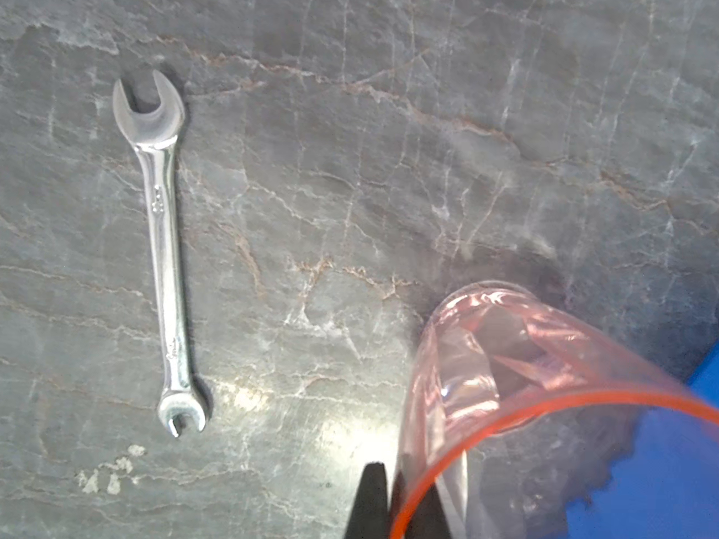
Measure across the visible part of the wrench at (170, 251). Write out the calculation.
Actual size: about 12.3 cm
Edges: (150, 110), (197, 430)
Size in the image = sqrt((197 - 150)^2 + (430 - 110)^2) = 323 px
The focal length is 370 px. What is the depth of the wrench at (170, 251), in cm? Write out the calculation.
Depth = focal length * actual size / size in the image = 370 * 12.3 / 323 = 14.1 cm
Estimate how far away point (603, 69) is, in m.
0.142
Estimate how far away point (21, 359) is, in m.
0.158
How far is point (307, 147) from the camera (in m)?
0.144
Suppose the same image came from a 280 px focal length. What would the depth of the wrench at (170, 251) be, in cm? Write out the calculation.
Depth = focal length * actual size / size in the image = 280 * 12.3 / 323 = 10.7 cm
